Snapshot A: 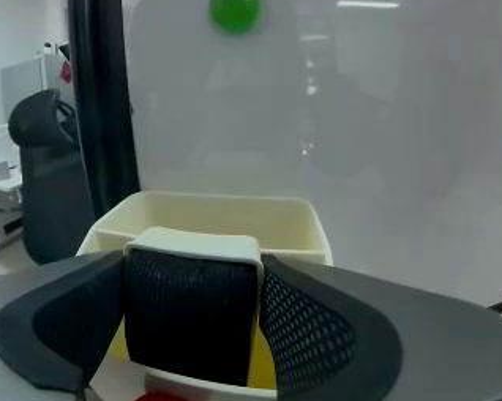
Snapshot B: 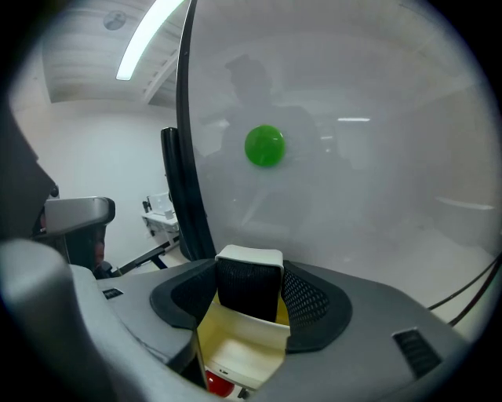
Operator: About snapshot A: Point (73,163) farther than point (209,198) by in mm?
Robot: 408
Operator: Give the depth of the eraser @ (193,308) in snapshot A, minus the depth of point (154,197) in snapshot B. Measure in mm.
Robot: -1195
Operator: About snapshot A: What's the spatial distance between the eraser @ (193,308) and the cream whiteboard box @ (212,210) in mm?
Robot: 74
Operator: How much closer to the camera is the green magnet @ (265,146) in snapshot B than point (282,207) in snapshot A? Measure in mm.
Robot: 75
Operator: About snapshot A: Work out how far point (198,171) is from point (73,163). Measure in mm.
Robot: 632
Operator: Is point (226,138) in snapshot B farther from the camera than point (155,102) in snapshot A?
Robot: Nope
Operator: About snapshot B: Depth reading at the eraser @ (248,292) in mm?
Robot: 82
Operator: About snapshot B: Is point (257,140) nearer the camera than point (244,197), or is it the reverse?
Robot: point (257,140)
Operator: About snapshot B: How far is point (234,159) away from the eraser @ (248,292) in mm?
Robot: 113
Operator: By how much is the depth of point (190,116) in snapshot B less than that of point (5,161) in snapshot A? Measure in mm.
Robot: 710
